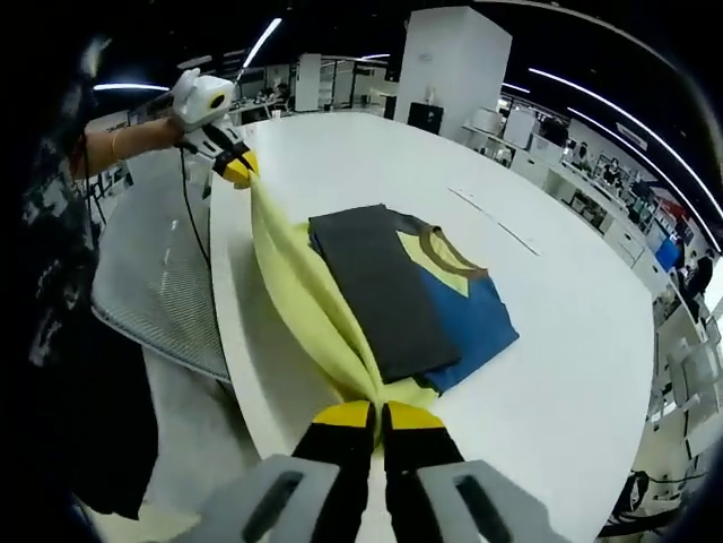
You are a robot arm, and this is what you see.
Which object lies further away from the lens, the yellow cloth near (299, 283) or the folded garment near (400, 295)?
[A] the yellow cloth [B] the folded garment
B

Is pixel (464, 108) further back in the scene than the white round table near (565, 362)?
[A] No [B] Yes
B

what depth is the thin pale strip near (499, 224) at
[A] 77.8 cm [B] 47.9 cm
B

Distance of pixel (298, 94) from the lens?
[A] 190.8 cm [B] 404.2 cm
B

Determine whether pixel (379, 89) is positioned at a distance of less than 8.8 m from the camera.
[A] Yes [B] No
A

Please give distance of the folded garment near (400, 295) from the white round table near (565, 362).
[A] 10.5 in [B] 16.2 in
A

